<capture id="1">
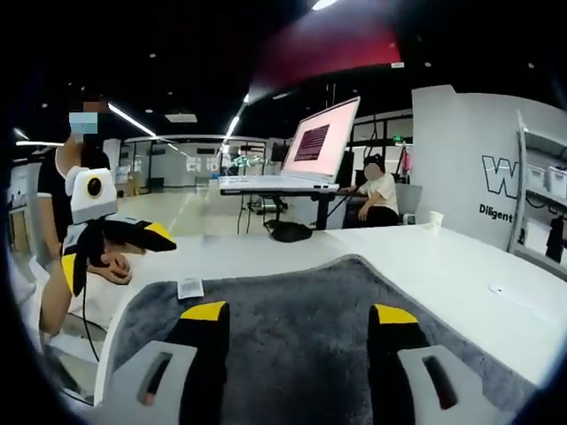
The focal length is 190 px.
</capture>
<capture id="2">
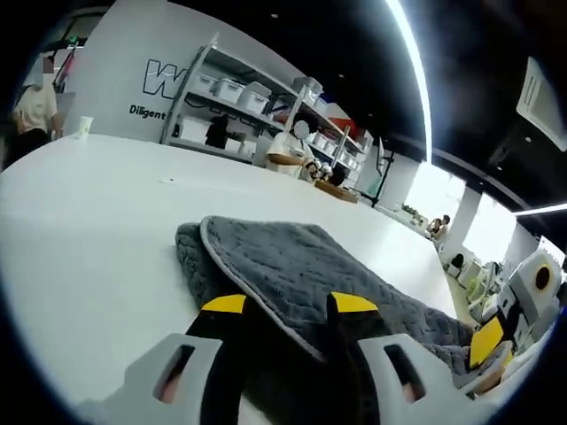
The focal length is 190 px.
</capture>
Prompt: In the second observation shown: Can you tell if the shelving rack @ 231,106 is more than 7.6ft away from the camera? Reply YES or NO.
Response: NO.

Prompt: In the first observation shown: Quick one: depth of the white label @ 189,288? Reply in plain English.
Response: It's roughly 0.6ft from the lens.

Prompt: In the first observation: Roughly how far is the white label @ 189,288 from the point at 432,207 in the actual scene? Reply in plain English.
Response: It's about 8.8ft.

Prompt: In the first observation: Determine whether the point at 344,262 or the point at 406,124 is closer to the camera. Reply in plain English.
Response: The point at 344,262, I think.

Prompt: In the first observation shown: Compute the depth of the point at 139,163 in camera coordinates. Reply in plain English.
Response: It's about 14.1ft away.

